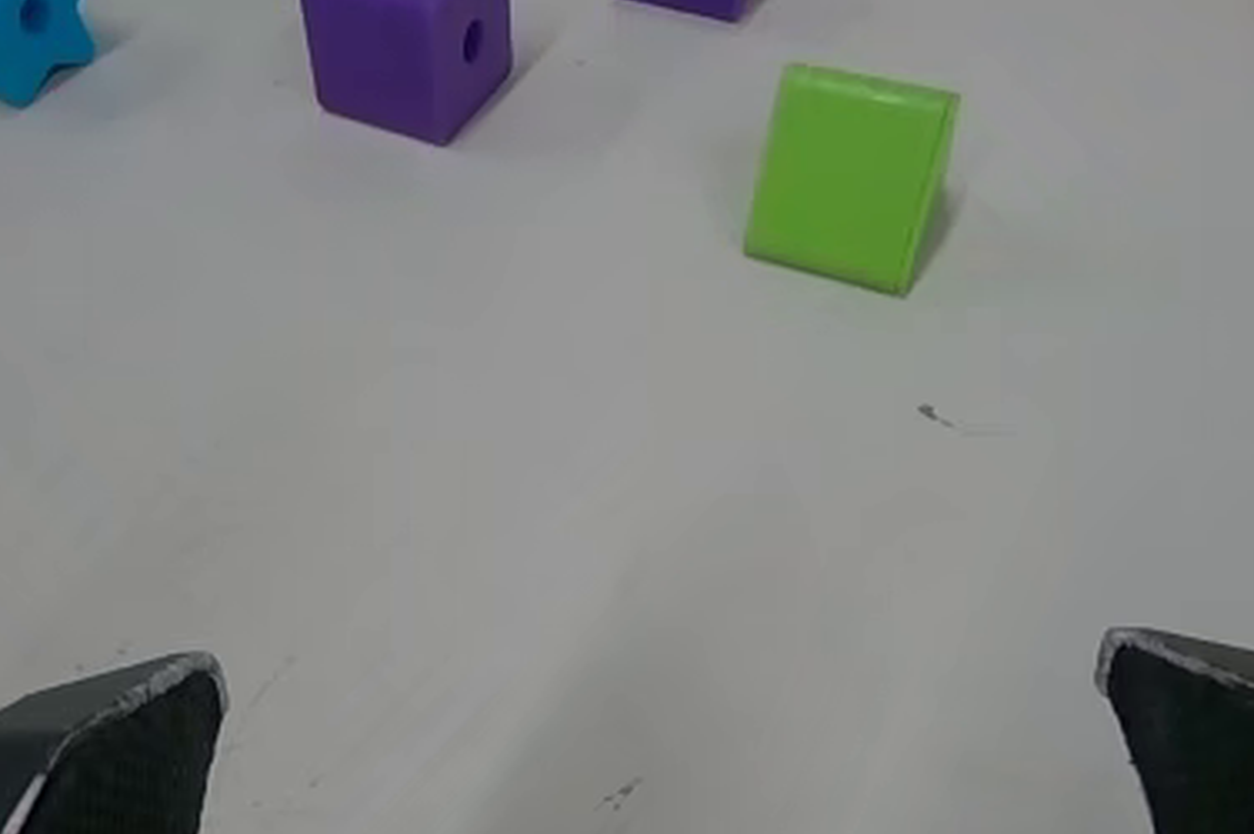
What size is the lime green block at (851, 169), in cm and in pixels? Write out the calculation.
Physical size ≈ 3.2 cm
Edge pixels: (826, 272), (874, 78)
Apparent size = sqrt((874 - 826)^2 + (272 - 78)^2) = 200 px
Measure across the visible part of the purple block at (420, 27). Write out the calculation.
Physical size ≈ 4.1 cm
Edge pixels: (300, 1), (508, 47)
Apparent size = sqrt((508 - 300)^2 + (47 - 1)^2) = 213 px
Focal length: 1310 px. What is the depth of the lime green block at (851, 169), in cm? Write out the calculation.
Distance from the camera = focal length * physical size / apparent size = 1310 * 3.2 / 200 = 21.0 cm
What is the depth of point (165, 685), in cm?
9.1
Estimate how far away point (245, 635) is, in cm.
17.8
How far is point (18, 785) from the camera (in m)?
0.07
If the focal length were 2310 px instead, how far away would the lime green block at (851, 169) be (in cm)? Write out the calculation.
Distance from the camera = focal length * physical size / apparent size = 2310 * 3.2 / 200 = 37.0 cm
